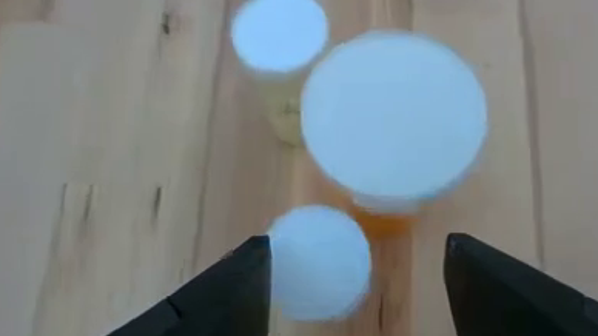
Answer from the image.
What's the depth to the large orange bottle at (395,117)? I need it in inches. Leave out the unit.
Answer: 4.7
How do I reposition the tool tip sideways and up or down so it's aimed at the large orange bottle at (395,117)? I need it in inches. Leave out the unit. Positive means left and down.
Answer: [-0.4, -1.0]
